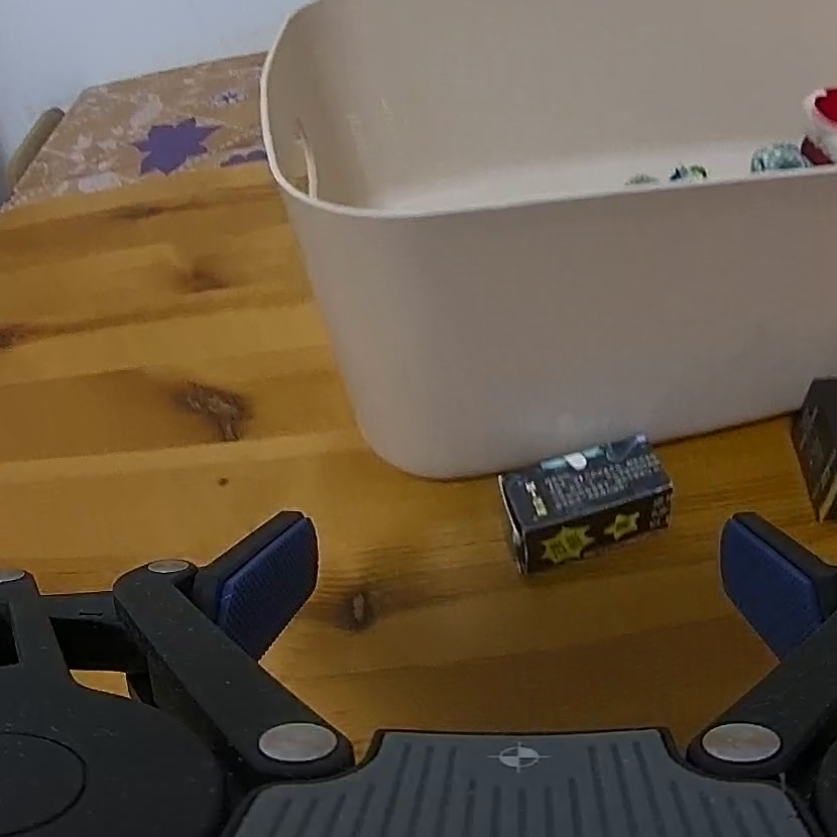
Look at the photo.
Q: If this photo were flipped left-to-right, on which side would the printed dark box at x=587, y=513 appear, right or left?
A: left
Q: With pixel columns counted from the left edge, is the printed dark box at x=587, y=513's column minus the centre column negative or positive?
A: positive
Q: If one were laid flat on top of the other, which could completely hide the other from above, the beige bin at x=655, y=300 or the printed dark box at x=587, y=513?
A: the beige bin
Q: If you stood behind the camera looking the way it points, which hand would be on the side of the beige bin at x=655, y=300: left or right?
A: right
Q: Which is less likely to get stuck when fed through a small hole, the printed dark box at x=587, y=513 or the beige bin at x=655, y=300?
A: the printed dark box
